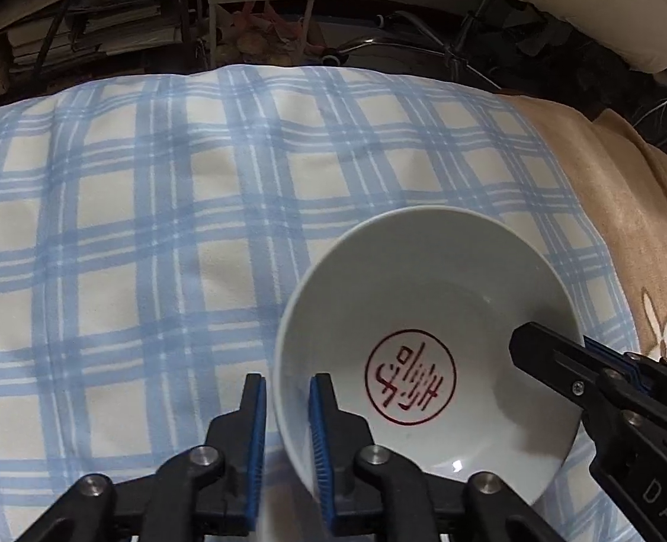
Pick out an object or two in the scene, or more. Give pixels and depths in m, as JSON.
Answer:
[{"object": "white bowl", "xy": [442, 315], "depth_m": 0.152}, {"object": "blue plaid cloth", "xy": [86, 238], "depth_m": 0.139}]

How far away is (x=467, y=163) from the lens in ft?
0.706

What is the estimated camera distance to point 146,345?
12.8cm

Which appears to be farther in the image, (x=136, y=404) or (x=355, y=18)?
(x=355, y=18)

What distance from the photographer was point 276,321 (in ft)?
0.483

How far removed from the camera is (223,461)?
7.1 cm

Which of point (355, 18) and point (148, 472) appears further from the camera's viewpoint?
point (355, 18)

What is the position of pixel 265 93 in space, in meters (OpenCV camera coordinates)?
(-0.039, -0.109, 0.201)

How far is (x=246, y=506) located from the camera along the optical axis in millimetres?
62

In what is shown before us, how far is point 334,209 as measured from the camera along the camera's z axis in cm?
17.8

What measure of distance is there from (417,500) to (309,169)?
0.159 m

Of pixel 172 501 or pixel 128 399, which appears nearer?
pixel 172 501

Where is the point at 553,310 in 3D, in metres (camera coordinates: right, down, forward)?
(0.089, 0.014, 0.127)

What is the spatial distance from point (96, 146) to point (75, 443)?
0.148m

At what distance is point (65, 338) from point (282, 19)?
1.012 m

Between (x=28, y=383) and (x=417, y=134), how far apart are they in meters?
0.253

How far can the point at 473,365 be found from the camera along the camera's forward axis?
0.489ft

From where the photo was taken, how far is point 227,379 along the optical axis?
0.431ft
